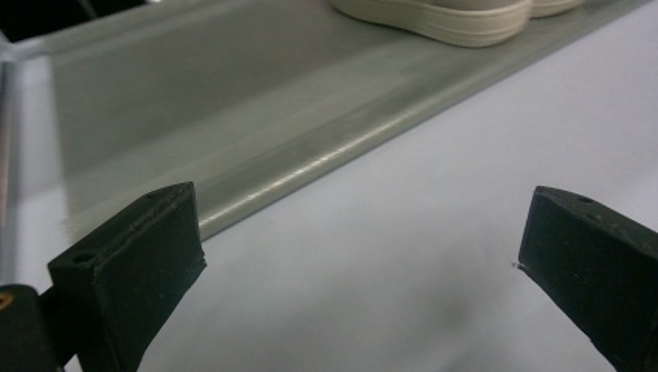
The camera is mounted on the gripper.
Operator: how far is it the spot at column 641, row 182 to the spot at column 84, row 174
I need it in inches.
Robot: Around 10.2in, point to point.
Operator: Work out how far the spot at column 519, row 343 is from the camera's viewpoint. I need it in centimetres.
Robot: It's 10.4cm away.
